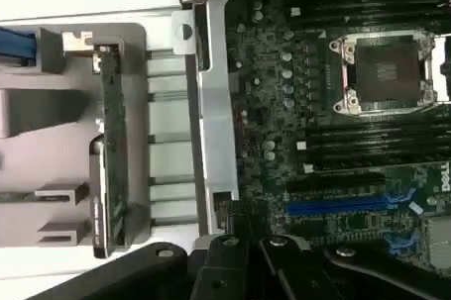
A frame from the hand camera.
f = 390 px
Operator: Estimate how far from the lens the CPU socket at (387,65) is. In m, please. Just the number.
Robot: 0.354
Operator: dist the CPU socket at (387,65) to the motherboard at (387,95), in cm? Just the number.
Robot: 2.7
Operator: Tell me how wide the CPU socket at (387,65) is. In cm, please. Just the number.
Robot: 8.1
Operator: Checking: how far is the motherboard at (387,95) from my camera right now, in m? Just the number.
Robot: 0.354
